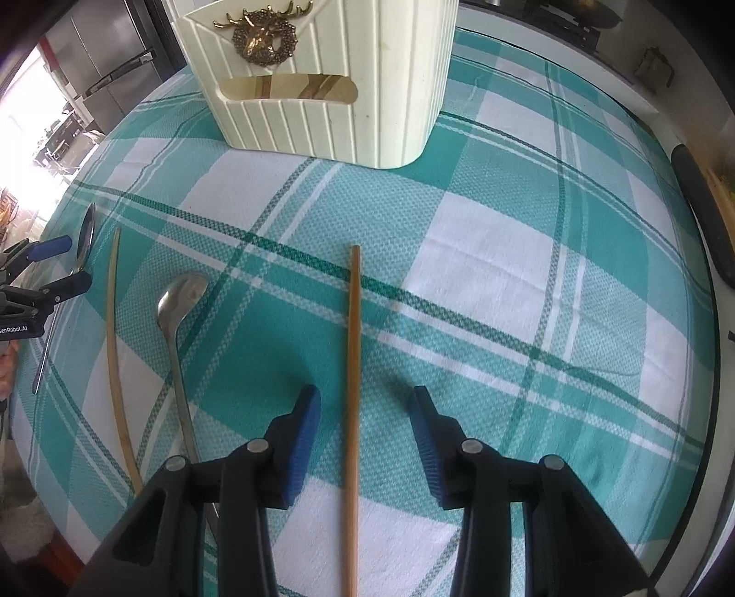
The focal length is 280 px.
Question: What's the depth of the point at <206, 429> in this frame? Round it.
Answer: 0.12 m

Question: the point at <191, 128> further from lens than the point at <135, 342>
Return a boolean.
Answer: true

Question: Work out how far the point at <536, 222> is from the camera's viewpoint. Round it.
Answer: 0.15 m

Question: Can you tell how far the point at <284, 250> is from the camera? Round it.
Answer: 0.15 m

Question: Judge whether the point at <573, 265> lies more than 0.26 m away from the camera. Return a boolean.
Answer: false

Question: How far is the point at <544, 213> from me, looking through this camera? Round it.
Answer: 0.15 m

